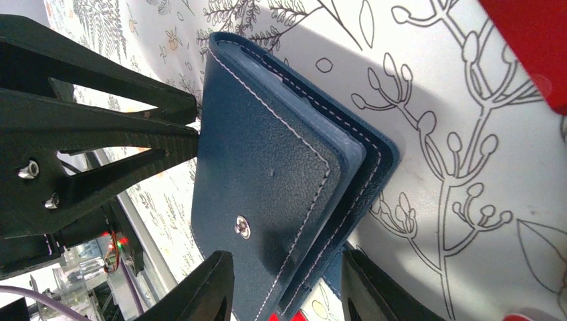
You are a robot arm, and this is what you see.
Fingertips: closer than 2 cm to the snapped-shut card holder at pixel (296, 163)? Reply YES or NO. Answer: NO
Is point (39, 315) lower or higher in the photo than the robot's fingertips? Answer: lower
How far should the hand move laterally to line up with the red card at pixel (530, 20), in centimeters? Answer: 4.2 cm right
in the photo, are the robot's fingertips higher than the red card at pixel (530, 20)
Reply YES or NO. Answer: NO
